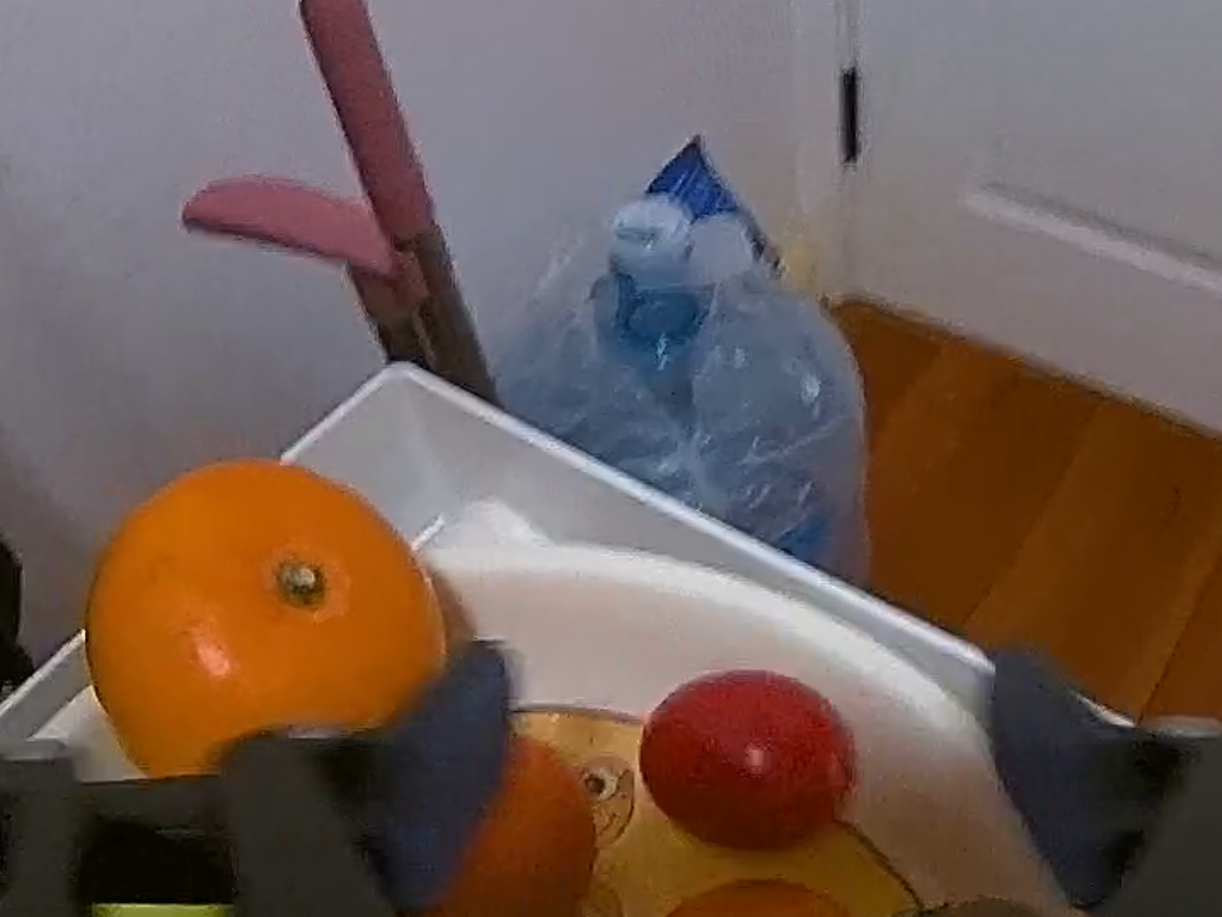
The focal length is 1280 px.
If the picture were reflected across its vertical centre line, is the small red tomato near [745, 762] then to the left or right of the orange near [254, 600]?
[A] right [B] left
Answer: B
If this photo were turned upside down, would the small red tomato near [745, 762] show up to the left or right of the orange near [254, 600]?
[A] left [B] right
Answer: A
